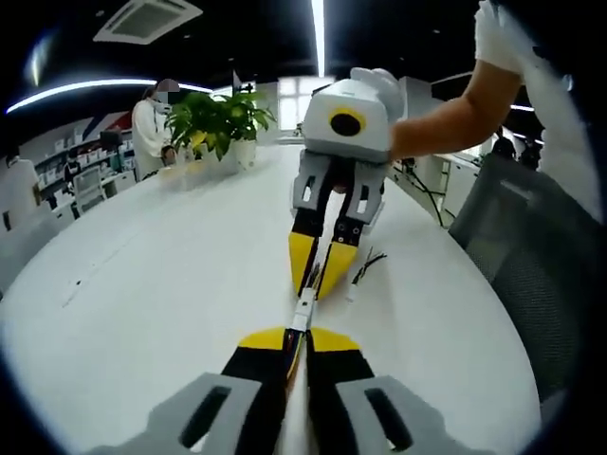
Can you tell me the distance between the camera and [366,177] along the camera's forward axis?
0.555 ft

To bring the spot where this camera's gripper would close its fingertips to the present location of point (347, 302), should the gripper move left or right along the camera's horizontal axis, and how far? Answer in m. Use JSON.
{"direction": "right", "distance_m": 0.045}

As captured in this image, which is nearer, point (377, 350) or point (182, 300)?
point (377, 350)

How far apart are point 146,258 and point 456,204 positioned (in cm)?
294.1

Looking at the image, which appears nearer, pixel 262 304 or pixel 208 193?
pixel 262 304

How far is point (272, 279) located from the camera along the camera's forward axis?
20.4 cm

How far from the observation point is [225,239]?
275 millimetres

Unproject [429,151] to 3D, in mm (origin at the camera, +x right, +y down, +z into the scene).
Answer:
(194, -128, 240)

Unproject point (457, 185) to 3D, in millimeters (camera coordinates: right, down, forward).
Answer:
(2031, -653, 1962)

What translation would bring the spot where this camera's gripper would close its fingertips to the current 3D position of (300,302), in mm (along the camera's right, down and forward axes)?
(2, 0, 20)

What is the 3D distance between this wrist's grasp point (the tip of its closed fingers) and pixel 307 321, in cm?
1.2

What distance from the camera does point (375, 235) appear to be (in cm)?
27.9

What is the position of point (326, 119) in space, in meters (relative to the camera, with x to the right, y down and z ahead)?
(0.019, -0.088, 0.134)

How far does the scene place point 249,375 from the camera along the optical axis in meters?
0.059

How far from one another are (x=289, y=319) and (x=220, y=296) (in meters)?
0.074

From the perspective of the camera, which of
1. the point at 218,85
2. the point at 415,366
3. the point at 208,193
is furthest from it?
the point at 218,85

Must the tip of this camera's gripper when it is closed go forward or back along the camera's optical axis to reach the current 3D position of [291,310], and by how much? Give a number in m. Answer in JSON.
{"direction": "forward", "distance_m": 0.044}

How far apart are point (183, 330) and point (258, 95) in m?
0.688

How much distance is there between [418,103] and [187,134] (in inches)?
203.27

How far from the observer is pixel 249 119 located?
57.4 centimetres

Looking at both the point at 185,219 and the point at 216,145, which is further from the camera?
the point at 216,145

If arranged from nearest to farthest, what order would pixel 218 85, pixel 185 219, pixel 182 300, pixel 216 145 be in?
pixel 182 300, pixel 185 219, pixel 216 145, pixel 218 85

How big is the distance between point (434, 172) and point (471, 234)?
11.538ft

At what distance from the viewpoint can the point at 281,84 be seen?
424.6cm

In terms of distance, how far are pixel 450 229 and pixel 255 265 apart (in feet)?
1.090

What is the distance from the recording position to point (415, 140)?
0.229 metres

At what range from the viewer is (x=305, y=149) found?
0.184 metres
